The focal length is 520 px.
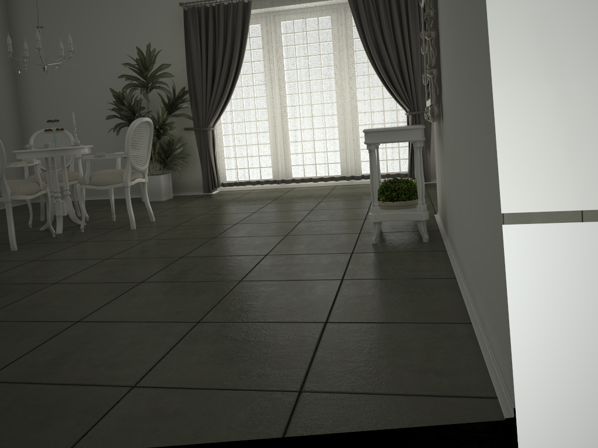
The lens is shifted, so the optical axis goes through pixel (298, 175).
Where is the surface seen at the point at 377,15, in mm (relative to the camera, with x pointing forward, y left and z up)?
(6538, -996, 2029)

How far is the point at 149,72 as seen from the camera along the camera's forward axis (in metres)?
6.70

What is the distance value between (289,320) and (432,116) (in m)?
1.77

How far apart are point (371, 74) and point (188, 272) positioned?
432 centimetres

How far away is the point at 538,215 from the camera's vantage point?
4.33 metres

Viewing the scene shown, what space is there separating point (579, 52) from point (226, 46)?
14.2ft

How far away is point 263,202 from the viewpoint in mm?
6161

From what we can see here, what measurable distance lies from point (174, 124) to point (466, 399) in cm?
648

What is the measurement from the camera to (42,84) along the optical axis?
306 inches

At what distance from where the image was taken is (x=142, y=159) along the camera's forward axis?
16.8ft

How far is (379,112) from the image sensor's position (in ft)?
22.4

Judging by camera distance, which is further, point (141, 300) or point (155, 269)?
point (155, 269)

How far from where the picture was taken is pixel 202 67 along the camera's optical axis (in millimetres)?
6987

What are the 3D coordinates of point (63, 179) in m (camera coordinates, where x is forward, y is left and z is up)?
(5.23, 2.39, -0.05)

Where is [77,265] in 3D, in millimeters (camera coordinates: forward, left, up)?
(3610, 1548, -634)

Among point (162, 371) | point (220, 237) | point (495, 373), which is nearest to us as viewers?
point (495, 373)

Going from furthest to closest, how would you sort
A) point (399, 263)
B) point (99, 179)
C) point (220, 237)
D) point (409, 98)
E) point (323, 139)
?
point (323, 139) → point (409, 98) → point (99, 179) → point (220, 237) → point (399, 263)

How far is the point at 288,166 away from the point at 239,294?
444 cm

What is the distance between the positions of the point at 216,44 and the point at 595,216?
195 inches

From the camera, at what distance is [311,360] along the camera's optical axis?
188 centimetres

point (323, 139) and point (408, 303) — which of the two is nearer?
point (408, 303)

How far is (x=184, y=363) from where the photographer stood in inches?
75.8

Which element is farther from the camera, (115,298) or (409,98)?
(409,98)
